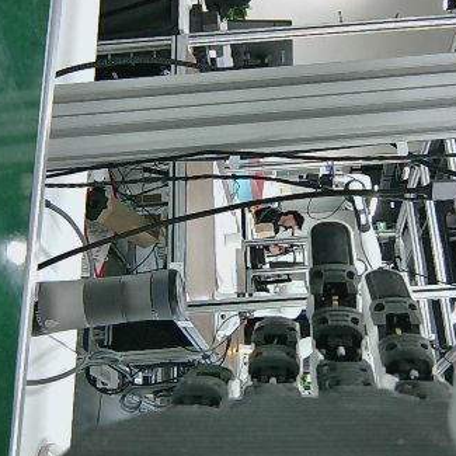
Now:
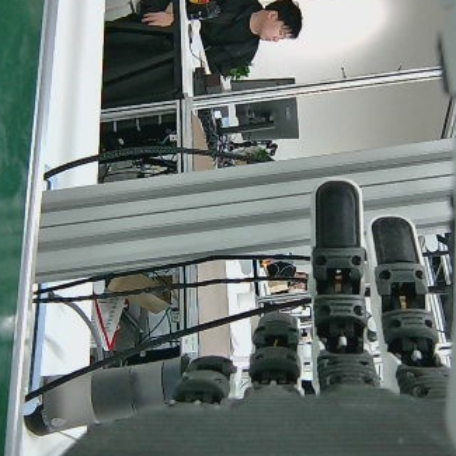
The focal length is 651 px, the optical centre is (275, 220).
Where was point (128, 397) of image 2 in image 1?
[118, 303]
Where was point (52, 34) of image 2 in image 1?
out of view
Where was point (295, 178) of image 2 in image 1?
[285, 82]
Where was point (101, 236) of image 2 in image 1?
[106, 127]
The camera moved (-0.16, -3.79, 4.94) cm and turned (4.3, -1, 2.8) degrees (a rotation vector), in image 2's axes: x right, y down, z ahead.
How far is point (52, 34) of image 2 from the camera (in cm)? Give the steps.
Match in image 1: out of view, so can't triangulate
Depth ≈ 37.0 cm
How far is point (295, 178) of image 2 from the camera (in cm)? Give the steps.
Match in image 1: (285, 82)
Lens distortion: small
Corrected for the turn = (285, 82) rotated by (-4.3, 1, -2.8) degrees = (291, 132)
Shift in y = 132 - 178 = -46 px
Pixels from centre = 132 - 220 = -88 px
Depth = (focal length × move down - pixels from centre × move ahead) / shift = (651 × (-3.79) - (-88) × 4.94) / (-46) = (-2467.29 - (-434.72)) / (-46) = -2032.57 / (-46) = 44.2 cm
